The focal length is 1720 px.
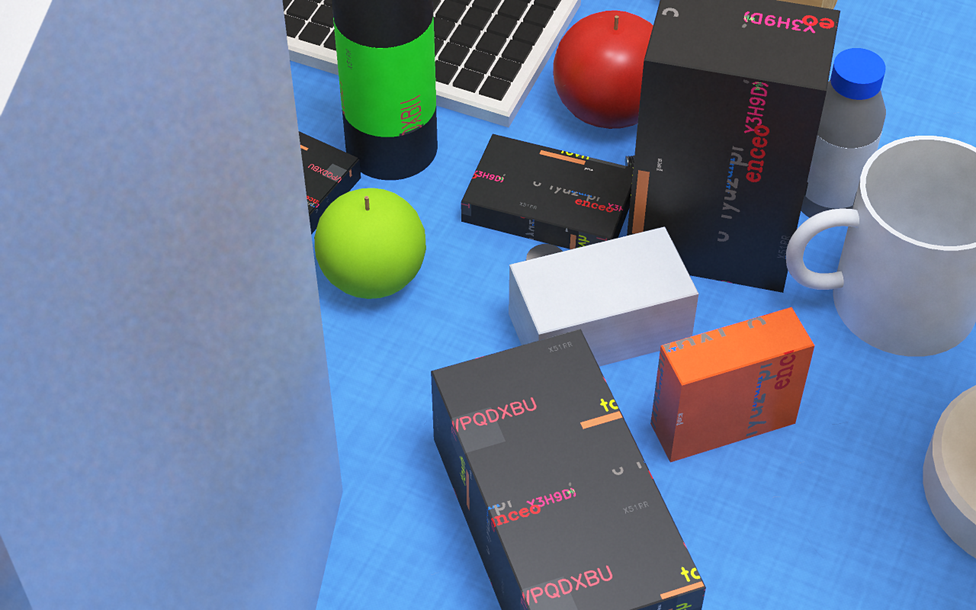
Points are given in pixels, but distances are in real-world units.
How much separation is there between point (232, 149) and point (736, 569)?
0.429m

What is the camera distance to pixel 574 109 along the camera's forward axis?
1.104 meters

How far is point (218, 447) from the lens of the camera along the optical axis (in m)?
0.652

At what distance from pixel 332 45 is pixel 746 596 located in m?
0.475

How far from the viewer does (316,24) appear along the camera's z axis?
3.833 ft

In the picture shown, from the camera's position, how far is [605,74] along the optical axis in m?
1.078

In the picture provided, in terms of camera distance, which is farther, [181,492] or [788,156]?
[788,156]

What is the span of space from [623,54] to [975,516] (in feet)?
1.187

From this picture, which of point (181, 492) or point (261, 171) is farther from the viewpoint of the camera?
point (261, 171)

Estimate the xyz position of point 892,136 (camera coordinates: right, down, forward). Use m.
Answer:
(0.265, -0.110, 1.127)

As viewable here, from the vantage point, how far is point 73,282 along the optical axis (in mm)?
465

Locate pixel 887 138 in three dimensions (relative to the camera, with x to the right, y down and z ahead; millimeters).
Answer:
(262, -109, 1126)

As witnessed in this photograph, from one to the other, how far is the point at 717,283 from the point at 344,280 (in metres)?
0.228

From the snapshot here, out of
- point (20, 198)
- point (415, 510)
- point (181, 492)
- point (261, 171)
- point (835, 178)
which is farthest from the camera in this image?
point (835, 178)

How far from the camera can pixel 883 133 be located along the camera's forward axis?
1.128 m

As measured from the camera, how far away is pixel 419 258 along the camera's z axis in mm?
1018

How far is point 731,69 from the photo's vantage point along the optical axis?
91.9 cm

